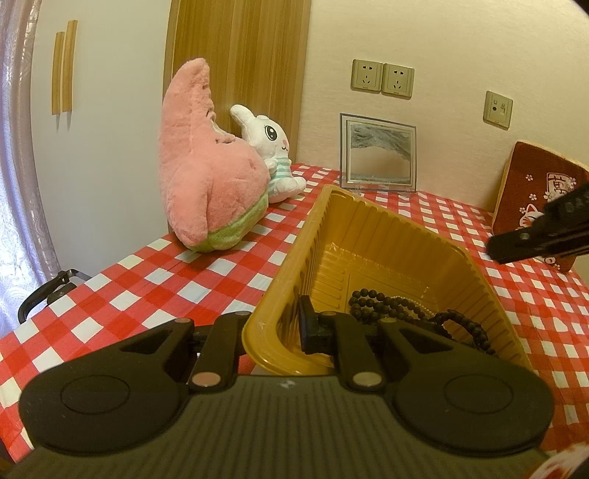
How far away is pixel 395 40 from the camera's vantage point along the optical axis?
0.562 metres

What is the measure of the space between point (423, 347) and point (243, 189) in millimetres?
264

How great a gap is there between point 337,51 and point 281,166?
45.2cm

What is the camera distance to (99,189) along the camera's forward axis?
470 mm

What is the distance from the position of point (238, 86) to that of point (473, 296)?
48.7cm

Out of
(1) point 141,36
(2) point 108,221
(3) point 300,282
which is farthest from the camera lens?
(2) point 108,221

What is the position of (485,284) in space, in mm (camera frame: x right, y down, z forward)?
(206, 53, 227)

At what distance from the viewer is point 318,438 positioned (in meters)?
0.041

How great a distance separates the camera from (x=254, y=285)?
0.297 m

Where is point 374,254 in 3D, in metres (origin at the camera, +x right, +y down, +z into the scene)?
(0.108, 0.026, 0.326)

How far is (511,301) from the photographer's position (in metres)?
0.287

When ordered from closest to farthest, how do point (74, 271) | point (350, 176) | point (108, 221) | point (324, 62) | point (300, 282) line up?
1. point (300, 282)
2. point (74, 271)
3. point (108, 221)
4. point (350, 176)
5. point (324, 62)

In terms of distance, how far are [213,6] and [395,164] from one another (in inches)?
20.72

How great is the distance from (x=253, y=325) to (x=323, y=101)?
74.9 cm

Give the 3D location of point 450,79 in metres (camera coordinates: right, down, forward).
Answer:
(0.433, -0.409, 0.548)

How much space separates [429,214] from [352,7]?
0.607 meters

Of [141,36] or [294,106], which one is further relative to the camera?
[294,106]

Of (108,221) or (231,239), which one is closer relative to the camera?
(231,239)

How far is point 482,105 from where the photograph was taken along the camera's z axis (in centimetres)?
53.7

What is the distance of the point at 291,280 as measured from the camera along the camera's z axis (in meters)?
0.142

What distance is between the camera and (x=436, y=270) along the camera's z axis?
30.9cm

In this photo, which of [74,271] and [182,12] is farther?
[74,271]

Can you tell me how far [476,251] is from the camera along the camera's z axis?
41.5 centimetres
